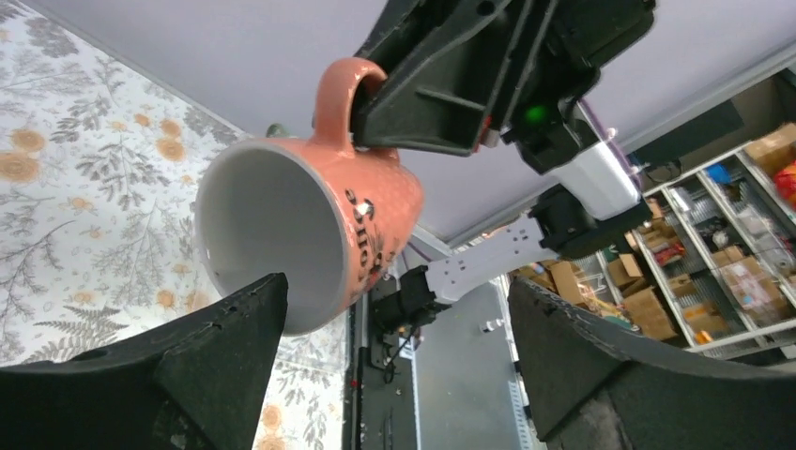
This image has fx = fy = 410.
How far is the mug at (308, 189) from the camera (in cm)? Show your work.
True size: about 5.7 cm
Opposite edges: (267, 139), (378, 277)
Apparent size = sqrt((378 - 267)^2 + (277 - 139)^2) = 177 px
Distance from the camera = focal length * true size / apparent size = 410 * 5.7 / 177 = 13.2 cm
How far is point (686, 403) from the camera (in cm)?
5.4
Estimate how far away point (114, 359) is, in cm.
6.8
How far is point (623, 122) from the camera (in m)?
0.798
